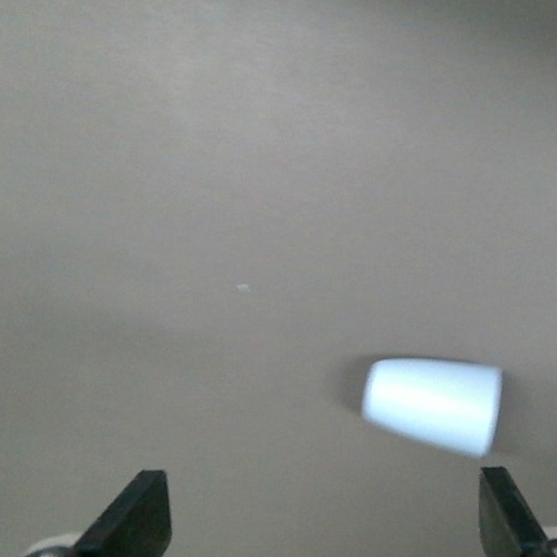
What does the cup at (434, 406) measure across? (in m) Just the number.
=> 0.075
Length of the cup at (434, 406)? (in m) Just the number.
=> 0.114
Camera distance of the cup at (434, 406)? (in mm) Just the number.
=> 447
